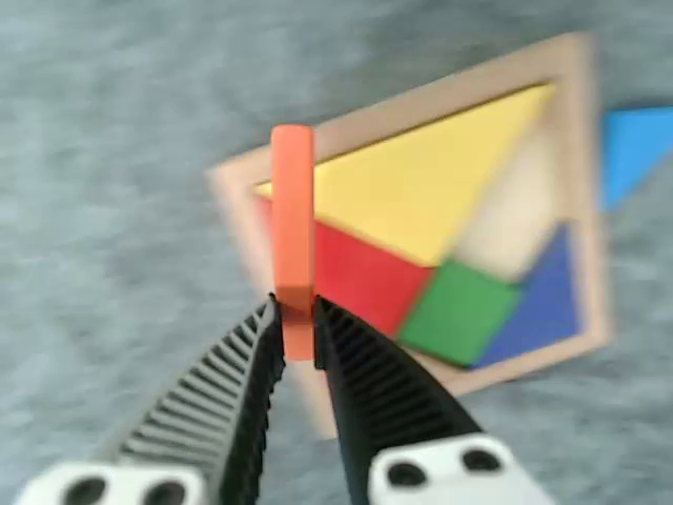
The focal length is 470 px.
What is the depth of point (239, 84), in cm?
15.8
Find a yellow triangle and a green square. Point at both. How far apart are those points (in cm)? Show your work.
Yellow triangle: at (405, 192), depth: about 16.8 cm
Green square: at (464, 305), depth: about 18.1 cm
Difference across the image: about 4.8 cm
Depth difference = 18.1 - 16.8 = 1.3 cm
Total distance = sqrt(difference across the image^2 + depth difference^2) = sqrt(4.8^2 + 1.3^2) = 5.0 cm
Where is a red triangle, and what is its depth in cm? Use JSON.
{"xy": [365, 279], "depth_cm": 17.7}
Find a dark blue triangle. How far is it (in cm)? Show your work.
Location: (543, 320)
Opposite edges: (521, 297), (577, 331)
Size in the image = sqrt((577 - 521)^2 + (331 - 297)^2) = 66 px
True size: about 2.7 cm
Distance from the camera = focal length * true size / size in the image = 470 * 2.7 / 66 = 19.2 cm
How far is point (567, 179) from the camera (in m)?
0.165
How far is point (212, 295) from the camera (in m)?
0.183
